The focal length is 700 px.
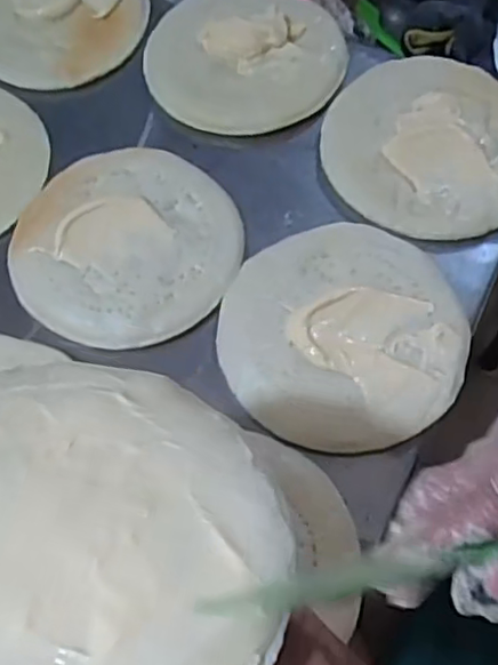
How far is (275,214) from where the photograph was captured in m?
0.655

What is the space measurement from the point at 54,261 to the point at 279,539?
1.364 feet

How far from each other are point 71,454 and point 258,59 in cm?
55.5

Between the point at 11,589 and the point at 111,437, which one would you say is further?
the point at 111,437

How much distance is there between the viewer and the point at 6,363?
0.576m

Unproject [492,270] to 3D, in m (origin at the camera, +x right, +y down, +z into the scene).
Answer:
(0.213, -0.054, 0.625)

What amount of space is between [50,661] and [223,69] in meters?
0.628

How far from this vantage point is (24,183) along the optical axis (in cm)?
67.1

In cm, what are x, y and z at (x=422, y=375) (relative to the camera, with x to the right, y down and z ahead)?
(13.6, 3.4, 55.6)

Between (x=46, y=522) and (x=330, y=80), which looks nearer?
(x=46, y=522)

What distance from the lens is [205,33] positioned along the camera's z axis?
0.732 m

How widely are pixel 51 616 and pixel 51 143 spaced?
558mm

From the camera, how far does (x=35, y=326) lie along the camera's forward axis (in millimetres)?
596

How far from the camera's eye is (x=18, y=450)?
283mm

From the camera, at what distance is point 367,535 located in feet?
1.685

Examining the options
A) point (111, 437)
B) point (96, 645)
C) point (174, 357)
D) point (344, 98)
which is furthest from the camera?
point (344, 98)

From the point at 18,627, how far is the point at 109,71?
0.640 m

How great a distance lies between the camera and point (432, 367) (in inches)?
22.05

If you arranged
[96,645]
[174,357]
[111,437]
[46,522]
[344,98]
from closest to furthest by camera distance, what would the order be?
1. [96,645]
2. [46,522]
3. [111,437]
4. [174,357]
5. [344,98]

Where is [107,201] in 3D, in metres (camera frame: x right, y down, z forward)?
(-0.127, -0.117, 0.631)

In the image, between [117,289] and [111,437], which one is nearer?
[111,437]

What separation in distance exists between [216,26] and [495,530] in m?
0.618

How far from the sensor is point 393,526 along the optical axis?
306 millimetres
